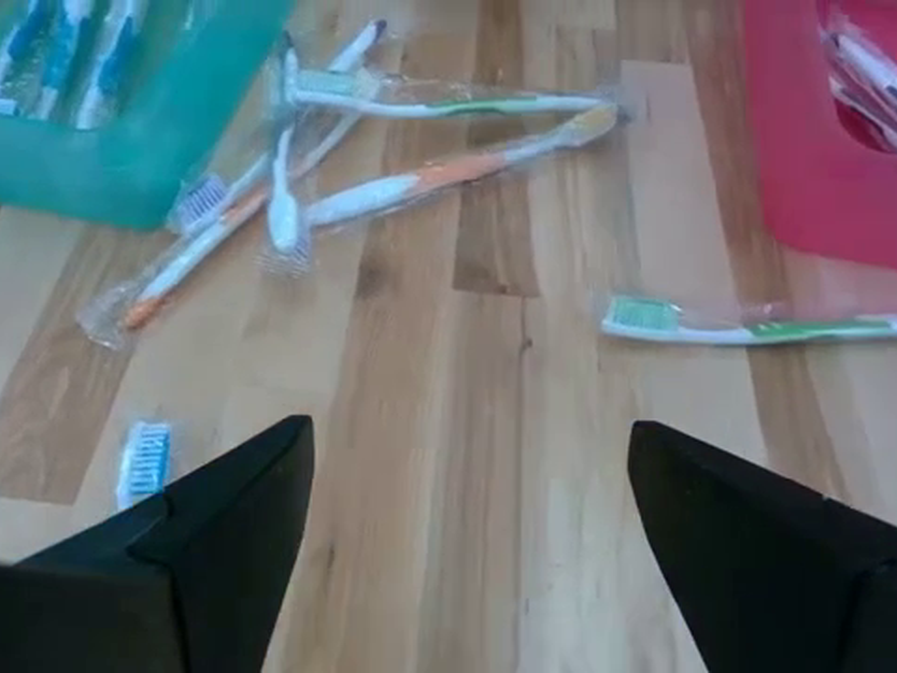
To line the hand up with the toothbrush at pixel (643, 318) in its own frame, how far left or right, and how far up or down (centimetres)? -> Move the gripper 9.0 cm right and 3.0 cm down.
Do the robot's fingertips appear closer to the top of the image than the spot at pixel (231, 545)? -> Yes.
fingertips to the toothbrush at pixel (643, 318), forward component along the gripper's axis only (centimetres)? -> Estimated 15.9 cm.
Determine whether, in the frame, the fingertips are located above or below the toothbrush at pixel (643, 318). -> The fingertips appear below the toothbrush at pixel (643, 318) in the frame.
